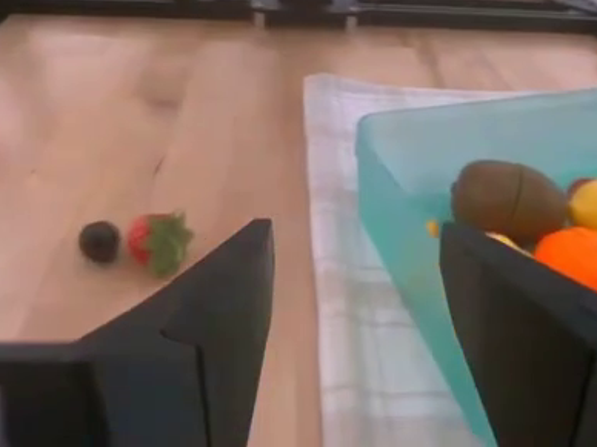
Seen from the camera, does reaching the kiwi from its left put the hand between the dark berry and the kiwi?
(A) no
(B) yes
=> (B) yes
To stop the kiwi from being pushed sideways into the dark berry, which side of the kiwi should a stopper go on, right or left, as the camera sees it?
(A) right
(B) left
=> (B) left
